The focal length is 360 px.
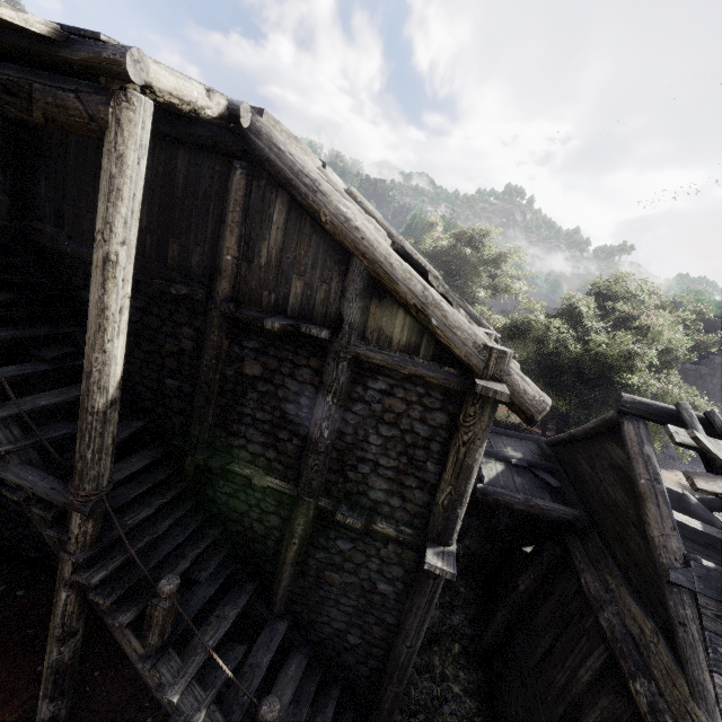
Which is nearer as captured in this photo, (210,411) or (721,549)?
(210,411)

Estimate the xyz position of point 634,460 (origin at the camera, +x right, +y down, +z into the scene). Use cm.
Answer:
(508, 185, 670)

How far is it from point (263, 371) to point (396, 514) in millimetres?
3482

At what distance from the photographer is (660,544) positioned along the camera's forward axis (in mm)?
5594

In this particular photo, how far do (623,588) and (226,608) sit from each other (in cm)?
687

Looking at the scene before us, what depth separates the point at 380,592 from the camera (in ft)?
21.8

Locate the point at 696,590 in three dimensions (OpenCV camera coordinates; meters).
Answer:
(4.66, 3.19, 5.02)

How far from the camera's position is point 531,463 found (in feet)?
34.1

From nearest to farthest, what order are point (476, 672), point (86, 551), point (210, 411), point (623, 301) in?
1. point (86, 551)
2. point (210, 411)
3. point (476, 672)
4. point (623, 301)

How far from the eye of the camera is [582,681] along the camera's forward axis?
5859 mm

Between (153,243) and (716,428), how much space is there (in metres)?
10.9

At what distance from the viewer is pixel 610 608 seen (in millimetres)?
6016

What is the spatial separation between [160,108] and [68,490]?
619cm

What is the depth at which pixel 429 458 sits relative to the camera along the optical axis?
6078 millimetres

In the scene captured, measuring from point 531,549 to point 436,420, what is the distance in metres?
6.11

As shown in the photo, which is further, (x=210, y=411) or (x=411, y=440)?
(x=210, y=411)

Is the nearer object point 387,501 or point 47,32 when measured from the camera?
point 47,32

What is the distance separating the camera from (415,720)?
772 cm

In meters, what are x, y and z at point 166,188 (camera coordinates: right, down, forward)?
(-3.43, -3.03, 6.36)

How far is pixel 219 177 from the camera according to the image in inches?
241

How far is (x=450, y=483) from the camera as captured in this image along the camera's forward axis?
19.2ft

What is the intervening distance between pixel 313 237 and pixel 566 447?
905cm

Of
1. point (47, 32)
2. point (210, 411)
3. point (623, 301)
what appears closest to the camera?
point (47, 32)
